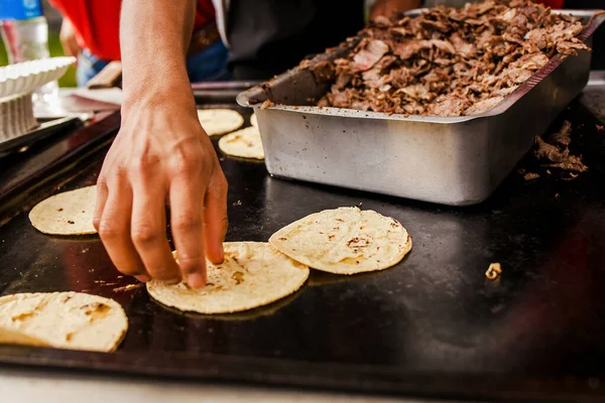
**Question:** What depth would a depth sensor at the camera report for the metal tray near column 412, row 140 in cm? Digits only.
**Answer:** 89.8

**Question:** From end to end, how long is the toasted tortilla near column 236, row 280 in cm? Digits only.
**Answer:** 14.9

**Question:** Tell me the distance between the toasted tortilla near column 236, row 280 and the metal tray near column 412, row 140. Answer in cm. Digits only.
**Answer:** 23.0

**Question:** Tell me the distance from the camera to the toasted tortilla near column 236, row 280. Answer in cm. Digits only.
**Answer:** 84.5

